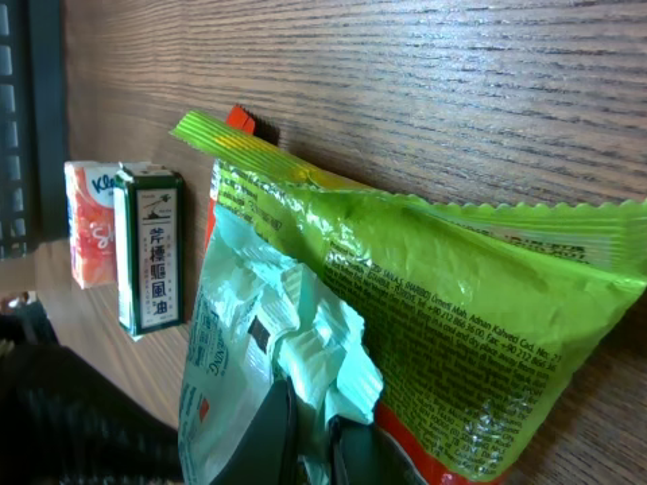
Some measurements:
Would a left-to-right scan of this photo reach the green packet at pixel <489, 288> before the white label at pixel <158, 209>?
=> No.
If the green packet at pixel <489, 288> were shoved to the right across the picture, would it head toward the edge or the middle?
=> The edge.
Rebuilding this photo as paper cutout layers, should the green packet at pixel <489, 288> be placed behind the white label at pixel <158, 209>?
=> No.
If a photographer sorted just the white label at pixel <158, 209> and the green packet at pixel <489, 288> into near and far layers, would the white label at pixel <158, 209> go in the background or the foreground?
=> The background.
